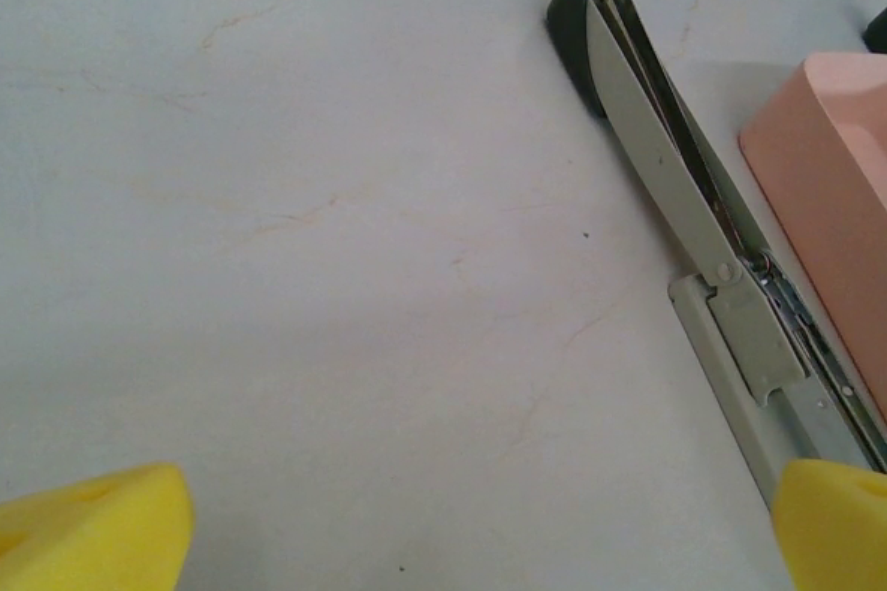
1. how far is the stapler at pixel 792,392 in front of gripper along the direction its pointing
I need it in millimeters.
83 mm
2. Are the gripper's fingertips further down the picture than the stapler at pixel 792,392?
yes
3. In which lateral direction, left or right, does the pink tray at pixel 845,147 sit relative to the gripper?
right
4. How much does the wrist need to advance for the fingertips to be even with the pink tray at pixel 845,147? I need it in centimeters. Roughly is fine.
16 cm
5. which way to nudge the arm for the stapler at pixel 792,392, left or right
right
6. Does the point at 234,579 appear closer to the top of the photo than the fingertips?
no
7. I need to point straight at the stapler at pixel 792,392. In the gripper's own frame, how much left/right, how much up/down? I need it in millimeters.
right 100 mm, down 43 mm
